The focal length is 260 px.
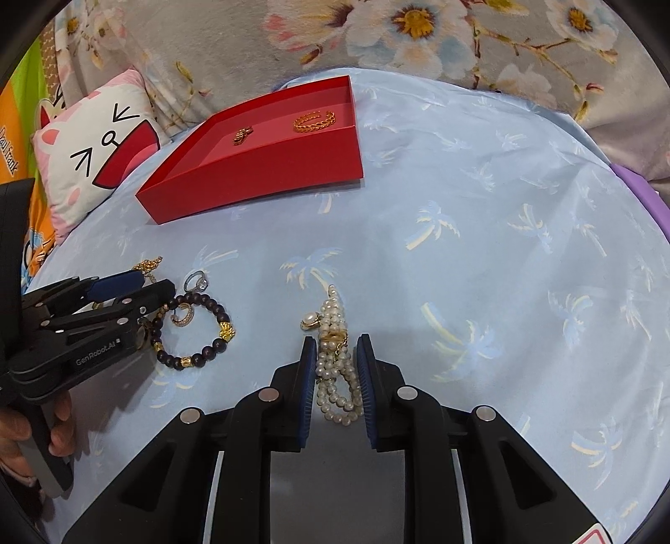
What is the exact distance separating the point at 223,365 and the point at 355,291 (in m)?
0.088

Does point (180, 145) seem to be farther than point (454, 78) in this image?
No

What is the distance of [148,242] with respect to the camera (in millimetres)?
225

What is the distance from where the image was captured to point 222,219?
22.2 cm

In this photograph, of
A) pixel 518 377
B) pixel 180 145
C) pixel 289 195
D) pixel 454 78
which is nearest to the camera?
pixel 518 377

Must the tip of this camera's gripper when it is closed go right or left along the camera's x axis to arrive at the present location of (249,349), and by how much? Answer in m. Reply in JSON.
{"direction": "left", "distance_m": 0.050}

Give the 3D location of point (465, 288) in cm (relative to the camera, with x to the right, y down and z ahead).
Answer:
(7.7, 0.4, 14.0)

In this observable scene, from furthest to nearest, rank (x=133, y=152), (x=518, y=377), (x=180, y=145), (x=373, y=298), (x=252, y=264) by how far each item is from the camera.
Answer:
(x=133, y=152), (x=180, y=145), (x=252, y=264), (x=373, y=298), (x=518, y=377)

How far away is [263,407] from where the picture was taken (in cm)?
7.0

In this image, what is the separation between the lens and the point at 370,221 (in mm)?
189

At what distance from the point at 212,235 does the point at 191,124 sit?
0.518 meters

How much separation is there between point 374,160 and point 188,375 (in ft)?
0.834

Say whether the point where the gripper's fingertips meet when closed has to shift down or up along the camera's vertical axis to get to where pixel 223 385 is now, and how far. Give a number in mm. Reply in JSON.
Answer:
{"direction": "down", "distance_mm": 20}

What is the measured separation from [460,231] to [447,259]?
1.28 inches

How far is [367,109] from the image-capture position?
0.309 m

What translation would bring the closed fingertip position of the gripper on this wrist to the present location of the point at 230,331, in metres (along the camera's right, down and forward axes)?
(-0.063, -0.007, 0.012)

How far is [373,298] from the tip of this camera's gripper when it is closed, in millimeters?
37

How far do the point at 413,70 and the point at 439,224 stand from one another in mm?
362

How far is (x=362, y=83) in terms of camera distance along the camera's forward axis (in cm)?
33.9

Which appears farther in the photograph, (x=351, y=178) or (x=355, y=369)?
(x=351, y=178)

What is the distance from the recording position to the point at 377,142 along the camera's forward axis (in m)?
0.275

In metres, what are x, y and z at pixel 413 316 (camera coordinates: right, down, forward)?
(0.042, 0.019, 0.135)

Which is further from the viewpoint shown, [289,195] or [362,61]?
[362,61]

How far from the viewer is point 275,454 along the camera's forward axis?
0.321 feet

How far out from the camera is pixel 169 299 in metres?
0.162

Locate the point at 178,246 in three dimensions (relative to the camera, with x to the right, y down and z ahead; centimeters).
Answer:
(-14.8, -3.3, 20.9)

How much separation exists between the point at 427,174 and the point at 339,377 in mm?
199
